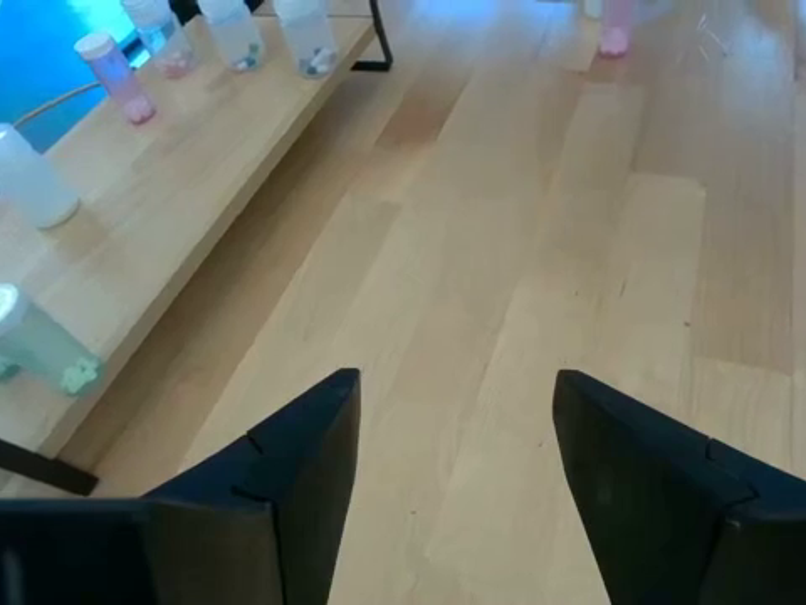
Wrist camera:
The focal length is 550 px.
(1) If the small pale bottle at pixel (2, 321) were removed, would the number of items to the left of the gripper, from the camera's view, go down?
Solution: Yes.
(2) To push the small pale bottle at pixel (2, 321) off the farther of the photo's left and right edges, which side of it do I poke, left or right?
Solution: Left.
